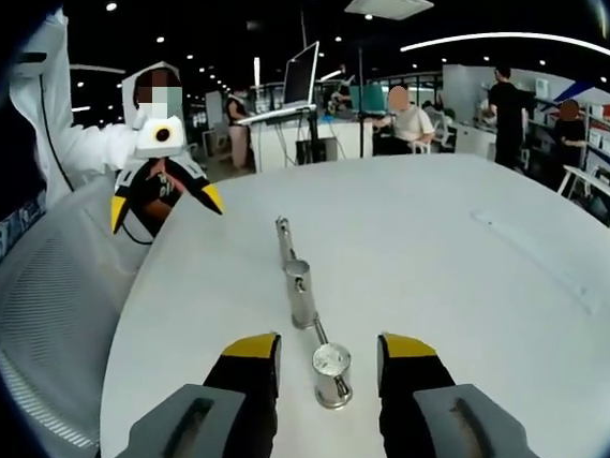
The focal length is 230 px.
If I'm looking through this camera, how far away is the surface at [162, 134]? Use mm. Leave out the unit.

256

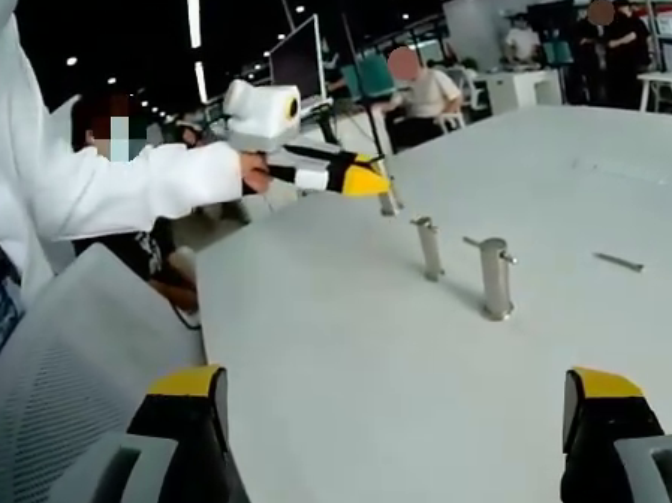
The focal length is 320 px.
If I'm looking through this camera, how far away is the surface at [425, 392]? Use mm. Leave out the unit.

194

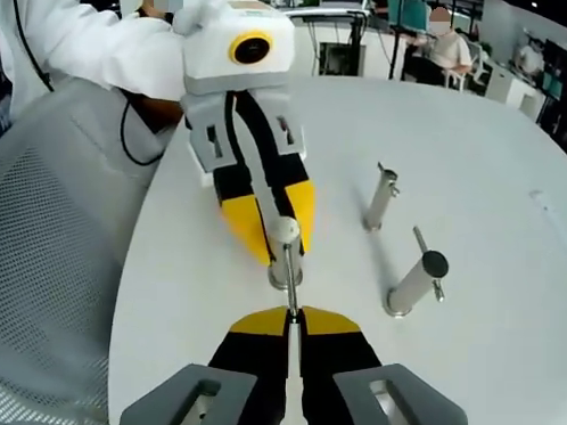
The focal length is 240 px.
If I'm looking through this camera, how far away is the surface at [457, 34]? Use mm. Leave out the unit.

1274

